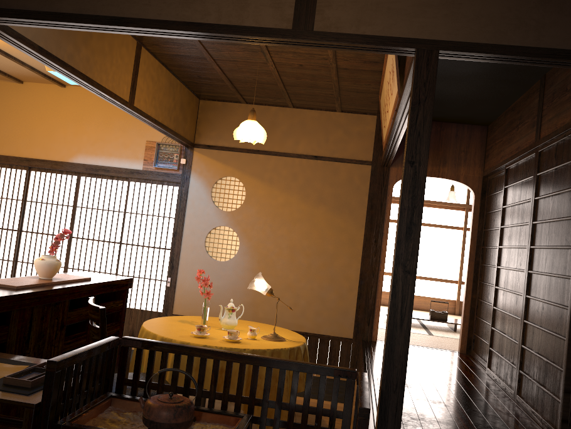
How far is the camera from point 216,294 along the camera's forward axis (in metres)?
6.60

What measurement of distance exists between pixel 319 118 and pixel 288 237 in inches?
57.0

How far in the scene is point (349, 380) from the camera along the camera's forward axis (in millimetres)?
2492

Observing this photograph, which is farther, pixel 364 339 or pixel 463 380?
pixel 364 339

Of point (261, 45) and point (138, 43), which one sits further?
point (138, 43)

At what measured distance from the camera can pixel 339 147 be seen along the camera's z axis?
6512 mm

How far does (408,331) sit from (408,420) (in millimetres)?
1285

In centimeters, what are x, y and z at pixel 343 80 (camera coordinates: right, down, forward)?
(56, -128, 529)

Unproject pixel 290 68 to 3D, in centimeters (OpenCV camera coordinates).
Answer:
(5, -135, 512)

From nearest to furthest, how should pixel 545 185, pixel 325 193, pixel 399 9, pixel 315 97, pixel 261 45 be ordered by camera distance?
pixel 399 9, pixel 545 185, pixel 261 45, pixel 315 97, pixel 325 193

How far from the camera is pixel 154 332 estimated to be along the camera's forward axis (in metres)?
4.10

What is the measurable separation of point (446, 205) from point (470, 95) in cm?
542

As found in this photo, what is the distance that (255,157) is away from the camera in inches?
261

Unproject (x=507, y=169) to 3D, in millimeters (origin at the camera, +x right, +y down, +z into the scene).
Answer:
(2144, -435, 5318)

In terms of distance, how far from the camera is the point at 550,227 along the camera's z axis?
397 centimetres

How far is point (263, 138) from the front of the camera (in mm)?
6431

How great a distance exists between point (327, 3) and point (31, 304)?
254cm

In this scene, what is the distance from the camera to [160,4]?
9.07 feet

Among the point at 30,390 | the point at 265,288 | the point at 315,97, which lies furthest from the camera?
the point at 315,97

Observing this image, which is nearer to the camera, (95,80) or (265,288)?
(95,80)

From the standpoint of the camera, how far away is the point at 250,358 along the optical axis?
2554 mm

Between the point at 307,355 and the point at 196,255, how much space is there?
265 cm

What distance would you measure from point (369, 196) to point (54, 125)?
401 centimetres
